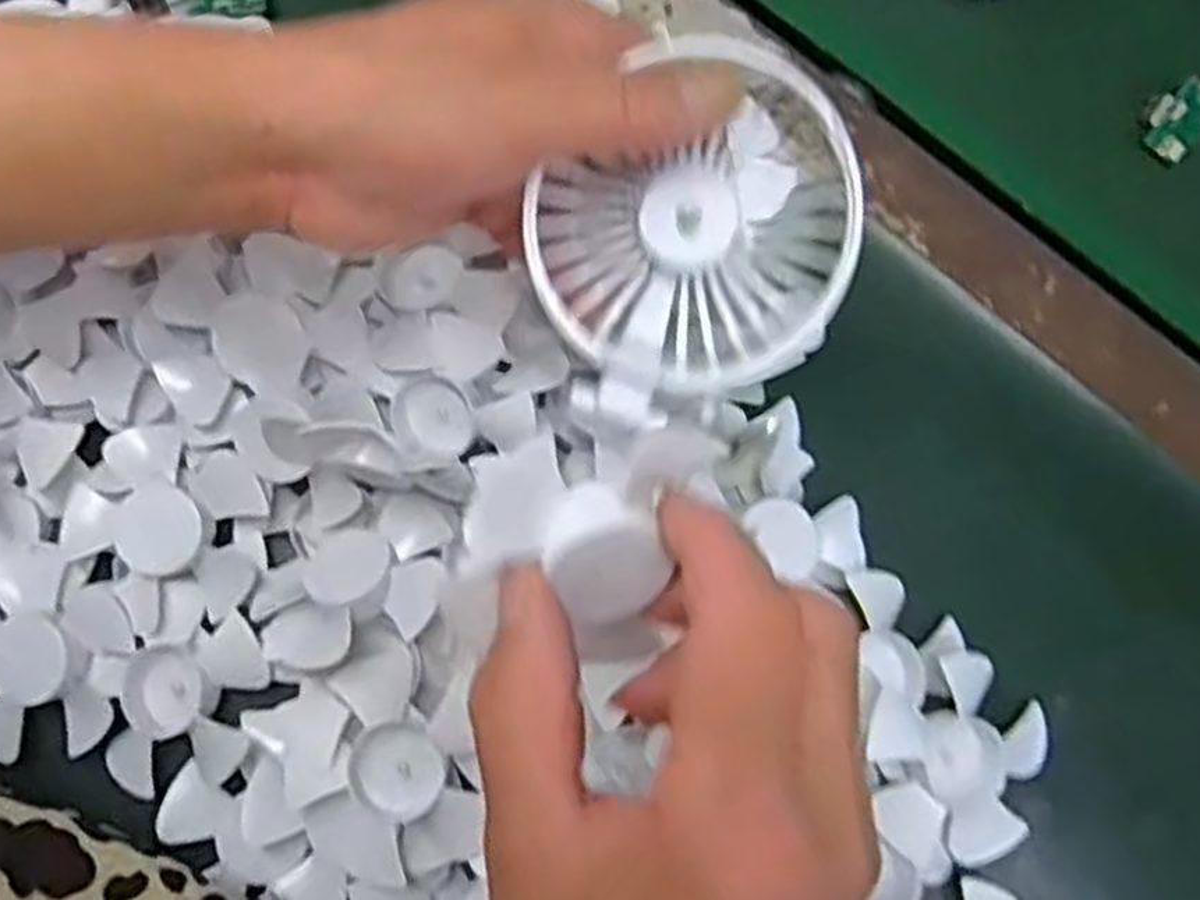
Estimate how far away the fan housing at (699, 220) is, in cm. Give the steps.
Endpoints: (694, 32), (692, 398)
Actual size ≈ 10.3 cm
Size in the image = √((694 − 692)² + (398 − 32)²) = 366 px
Focal length ≈ 1060 px
Distance = focal length × actual size ÷ size in the image = 1060 × 10.3 ÷ 366 = 29.8 cm
